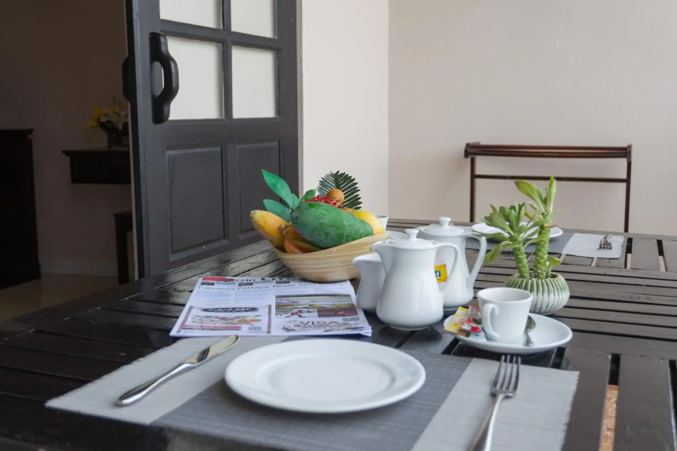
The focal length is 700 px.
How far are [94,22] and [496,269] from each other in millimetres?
3162

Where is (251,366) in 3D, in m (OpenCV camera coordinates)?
(-0.09, 0.15, 0.76)

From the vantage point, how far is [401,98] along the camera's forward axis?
3.85 meters

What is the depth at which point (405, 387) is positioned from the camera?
2.26ft

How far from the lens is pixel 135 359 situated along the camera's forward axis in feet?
2.74

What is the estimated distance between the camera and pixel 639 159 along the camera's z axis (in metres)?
3.39

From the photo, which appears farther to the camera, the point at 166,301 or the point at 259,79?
the point at 259,79

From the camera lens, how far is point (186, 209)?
2.27m

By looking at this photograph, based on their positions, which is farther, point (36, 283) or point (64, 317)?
point (36, 283)

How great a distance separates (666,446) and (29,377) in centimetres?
65

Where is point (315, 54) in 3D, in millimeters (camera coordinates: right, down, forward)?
(-104, -759, 3093)

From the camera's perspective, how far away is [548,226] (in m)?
1.08

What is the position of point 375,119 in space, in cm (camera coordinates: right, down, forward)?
(20, -57, 375)

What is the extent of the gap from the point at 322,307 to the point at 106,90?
3152 millimetres

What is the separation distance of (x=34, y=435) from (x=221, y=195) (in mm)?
1854

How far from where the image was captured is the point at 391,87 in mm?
3867

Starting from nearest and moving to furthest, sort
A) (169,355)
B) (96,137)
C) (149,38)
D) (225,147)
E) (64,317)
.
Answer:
1. (169,355)
2. (64,317)
3. (149,38)
4. (225,147)
5. (96,137)

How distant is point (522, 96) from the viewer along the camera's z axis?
3563 mm

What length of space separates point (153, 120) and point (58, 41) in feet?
7.10

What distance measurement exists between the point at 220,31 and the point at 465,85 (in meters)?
1.67

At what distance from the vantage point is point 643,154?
338cm

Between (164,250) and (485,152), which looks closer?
(164,250)

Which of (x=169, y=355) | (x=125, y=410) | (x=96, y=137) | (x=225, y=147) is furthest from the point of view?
(x=96, y=137)
